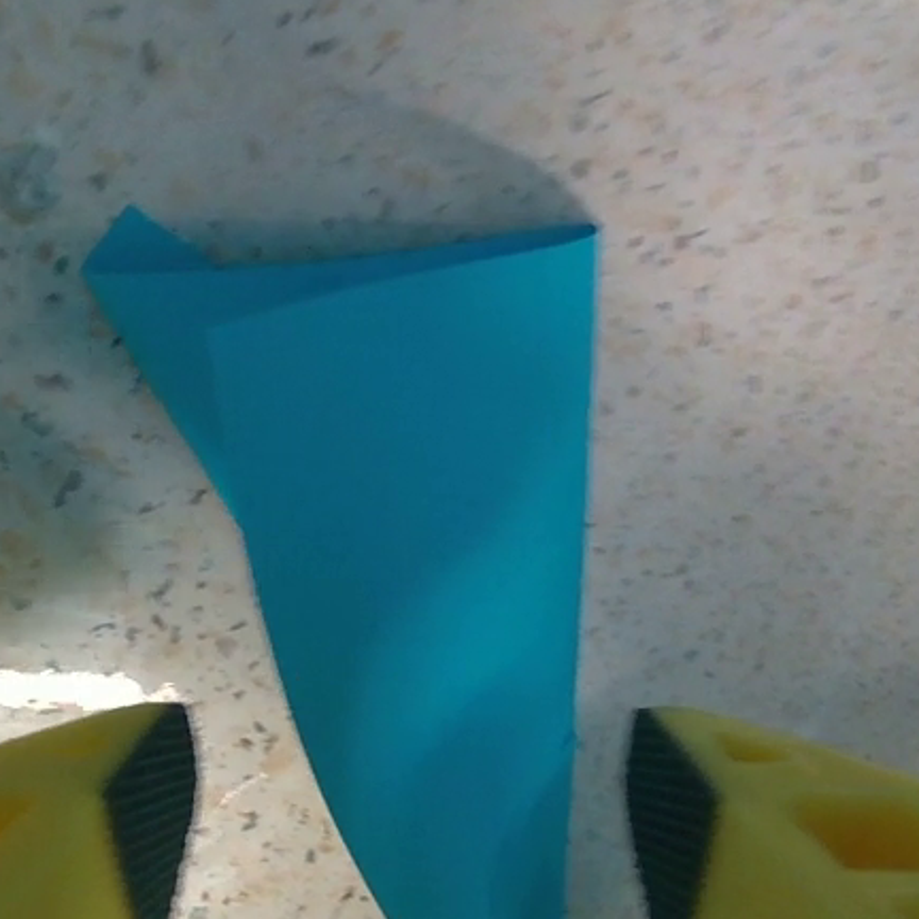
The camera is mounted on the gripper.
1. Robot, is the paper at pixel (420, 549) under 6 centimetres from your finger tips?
yes
